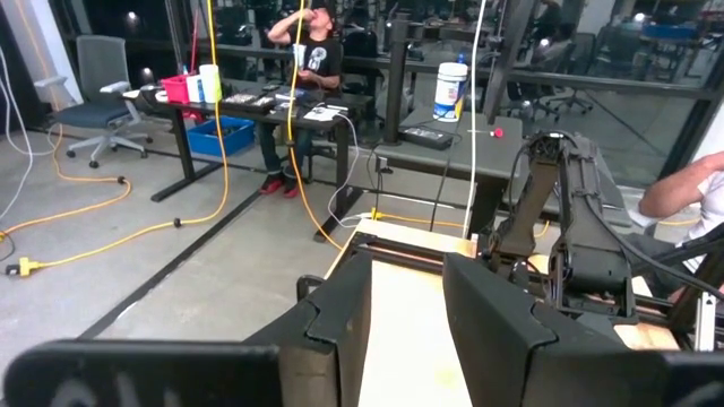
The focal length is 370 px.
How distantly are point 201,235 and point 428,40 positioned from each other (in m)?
2.02

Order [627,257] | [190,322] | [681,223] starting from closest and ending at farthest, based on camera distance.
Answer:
[627,257]
[681,223]
[190,322]

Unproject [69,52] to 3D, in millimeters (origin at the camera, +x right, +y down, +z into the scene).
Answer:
(-3094, -1618, 3788)

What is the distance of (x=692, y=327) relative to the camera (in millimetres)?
745

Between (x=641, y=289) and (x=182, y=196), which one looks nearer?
(x=641, y=289)

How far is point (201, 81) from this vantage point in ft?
7.60

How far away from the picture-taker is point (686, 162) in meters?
2.99

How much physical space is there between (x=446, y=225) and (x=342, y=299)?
102.99 inches

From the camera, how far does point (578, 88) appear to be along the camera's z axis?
329.3cm

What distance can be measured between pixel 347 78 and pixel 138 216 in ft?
7.06

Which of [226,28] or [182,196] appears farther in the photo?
[226,28]

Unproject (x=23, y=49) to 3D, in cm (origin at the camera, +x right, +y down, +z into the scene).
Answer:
(-330.2, -152.5, 350.6)

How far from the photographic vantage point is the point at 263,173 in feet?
11.04

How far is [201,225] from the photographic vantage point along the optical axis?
8.552 ft

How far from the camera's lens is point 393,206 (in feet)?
9.40

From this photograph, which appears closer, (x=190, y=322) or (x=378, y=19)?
(x=190, y=322)

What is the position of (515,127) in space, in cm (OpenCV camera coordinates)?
(60.4, -32.3, 147.3)

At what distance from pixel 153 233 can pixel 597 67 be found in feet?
12.59

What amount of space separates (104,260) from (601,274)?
2.62 metres

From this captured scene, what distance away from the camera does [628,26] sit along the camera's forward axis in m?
3.00

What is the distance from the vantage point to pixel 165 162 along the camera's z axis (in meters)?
3.48

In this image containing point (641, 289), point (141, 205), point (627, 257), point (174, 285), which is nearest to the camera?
point (627, 257)

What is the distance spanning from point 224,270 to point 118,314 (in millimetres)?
565
